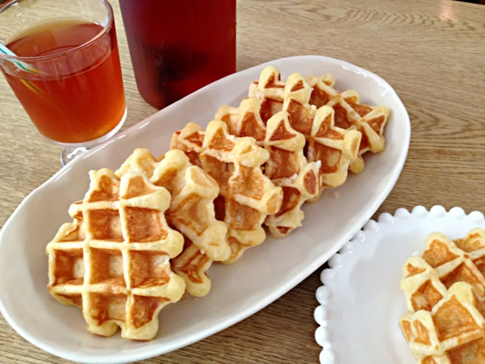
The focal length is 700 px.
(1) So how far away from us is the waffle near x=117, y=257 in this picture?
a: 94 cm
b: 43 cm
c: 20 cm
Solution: b
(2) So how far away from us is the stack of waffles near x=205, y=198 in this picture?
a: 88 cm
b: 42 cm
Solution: b
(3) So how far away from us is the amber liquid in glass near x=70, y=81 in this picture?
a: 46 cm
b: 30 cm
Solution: a
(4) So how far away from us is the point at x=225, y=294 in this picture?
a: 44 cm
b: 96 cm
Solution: a
